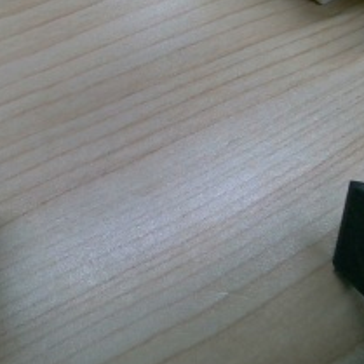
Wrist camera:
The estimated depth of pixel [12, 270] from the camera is 9.1 centimeters.
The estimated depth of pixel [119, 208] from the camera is 10.2 centimeters.
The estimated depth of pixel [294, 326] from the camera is 9.7 centimeters.
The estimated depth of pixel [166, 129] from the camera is 11.5 centimeters.
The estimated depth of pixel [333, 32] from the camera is 14.4 centimeters.
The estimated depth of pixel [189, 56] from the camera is 13.0 centimeters.
